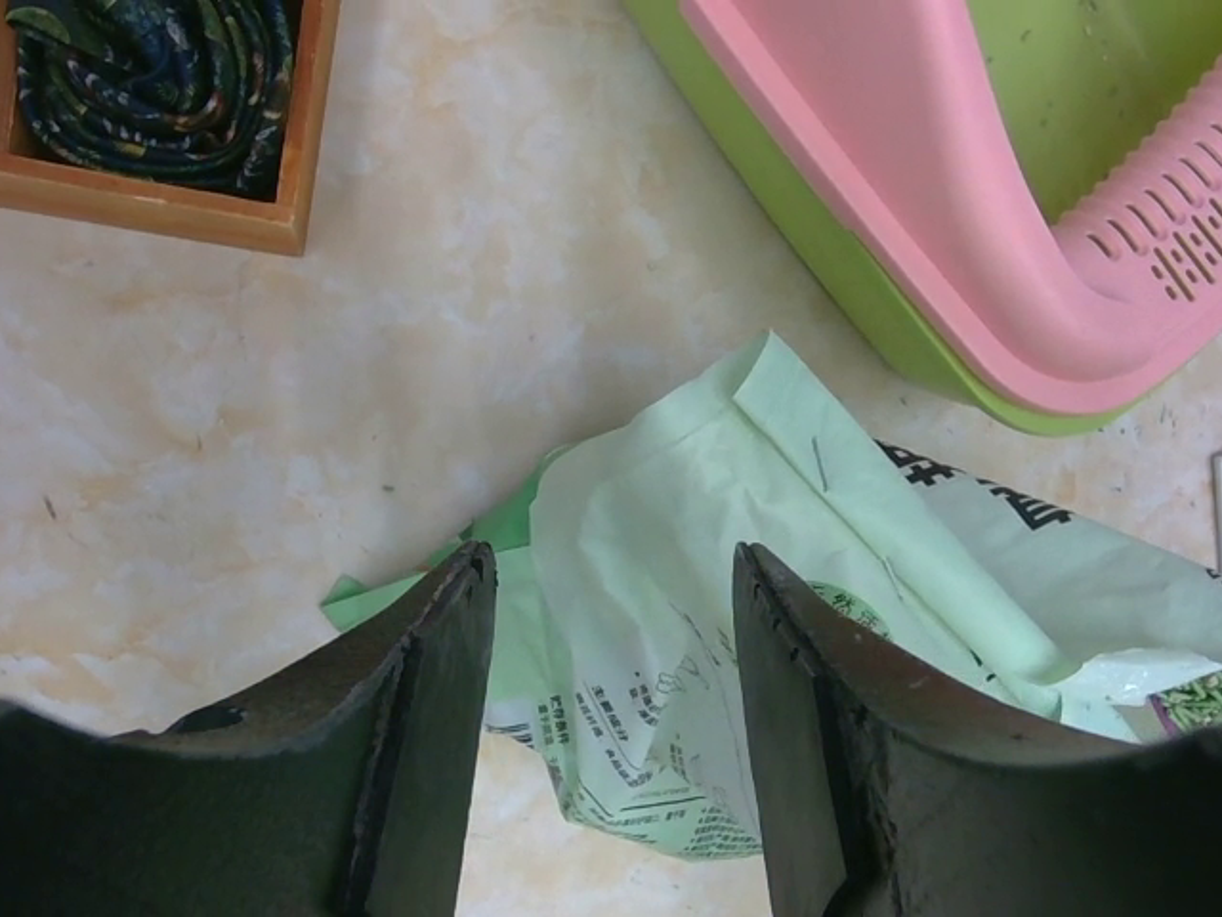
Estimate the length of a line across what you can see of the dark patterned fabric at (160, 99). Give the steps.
True size ≈ 8.1 cm
Edge pixels: (18, 99), (287, 99)
Apparent size = 287 − 18 = 269 px
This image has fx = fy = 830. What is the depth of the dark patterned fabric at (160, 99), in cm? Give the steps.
Depth = focal length × true size ÷ apparent size = 830 × 8.1 ÷ 269 = 25.0 cm
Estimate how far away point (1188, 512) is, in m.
0.453
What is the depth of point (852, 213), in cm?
29.6
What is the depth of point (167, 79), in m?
0.258
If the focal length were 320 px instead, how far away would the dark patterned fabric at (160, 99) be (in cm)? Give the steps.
Depth = focal length × true size ÷ apparent size = 320 × 8.1 ÷ 269 = 9.6 cm
